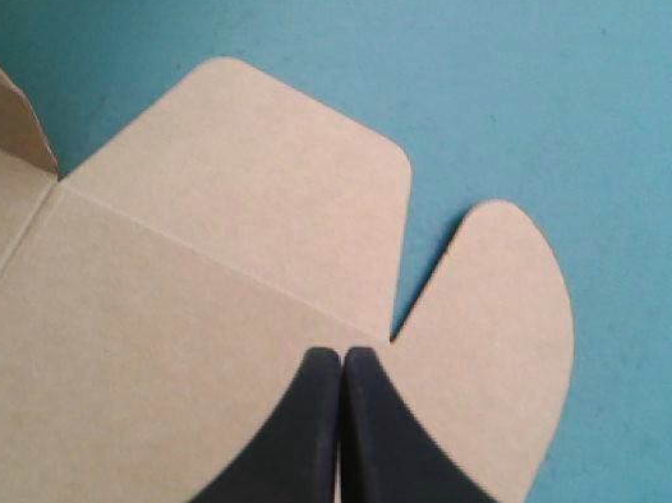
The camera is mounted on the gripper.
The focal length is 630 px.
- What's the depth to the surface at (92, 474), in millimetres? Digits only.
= 301
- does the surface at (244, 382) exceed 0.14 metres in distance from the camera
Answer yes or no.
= yes
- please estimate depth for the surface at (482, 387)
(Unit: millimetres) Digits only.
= 342
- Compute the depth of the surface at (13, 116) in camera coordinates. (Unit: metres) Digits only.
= 0.246
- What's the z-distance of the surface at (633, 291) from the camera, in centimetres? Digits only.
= 36.2
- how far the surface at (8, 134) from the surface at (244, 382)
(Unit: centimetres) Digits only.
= 15.7
